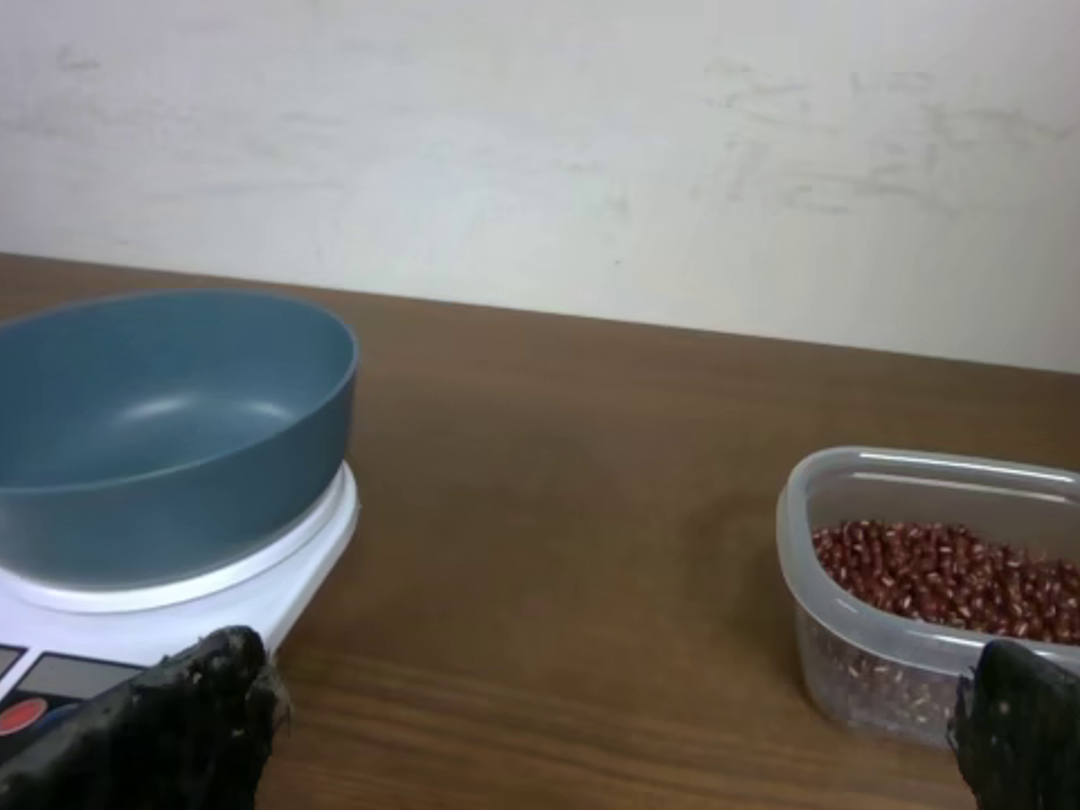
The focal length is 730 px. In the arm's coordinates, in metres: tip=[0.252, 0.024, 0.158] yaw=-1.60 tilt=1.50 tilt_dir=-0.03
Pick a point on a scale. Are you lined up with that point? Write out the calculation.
Scale: pixel (25, 644)
Where the gripper would land, going straight down: below the picture
Offset right in the picture: about -0.219 m
Offset up in the picture: about 0.127 m
Picture right, in the arm's axes = (cos(yaw), sin(yaw)) = (cos(-1.60), sin(-1.60)) = (-0.029, -1.000)
Picture up, in the arm's axes = (-sin(yaw), cos(yaw)) = (1.000, -0.029)
Move = offset right * picture right + offset up * picture up = -0.219 * (-0.029, -1.000) + 0.127 * (1.000, -0.029) = (0.133, 0.215) m
Target = tip + move = (0.252, 0.024) + (0.133, 0.215) = (0.385, 0.239) m
Length of the move = sqrt(0.133^2 + 0.215^2) = 0.253 m
Lined up (within 0.02 m)? 0.253 >= 0.02, so no
